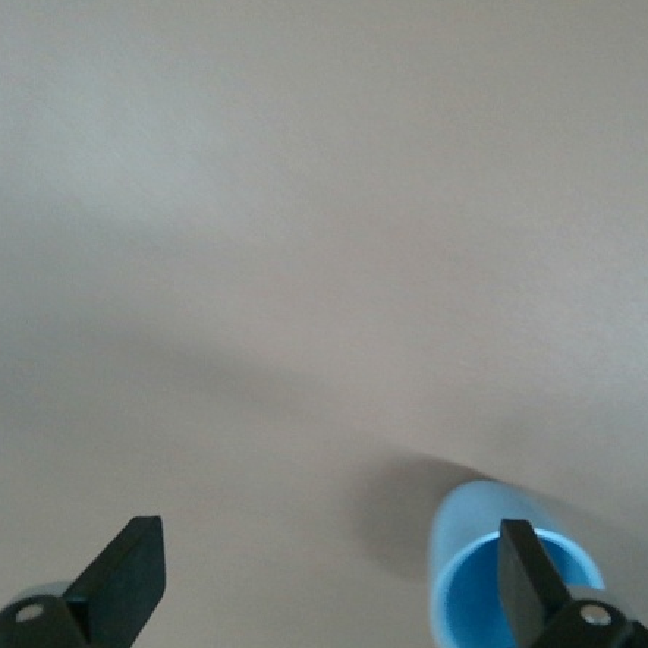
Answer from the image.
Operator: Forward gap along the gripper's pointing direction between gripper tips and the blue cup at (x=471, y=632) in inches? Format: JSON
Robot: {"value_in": 4.0}
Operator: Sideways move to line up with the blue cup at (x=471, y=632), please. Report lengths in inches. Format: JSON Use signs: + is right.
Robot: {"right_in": 2.4}
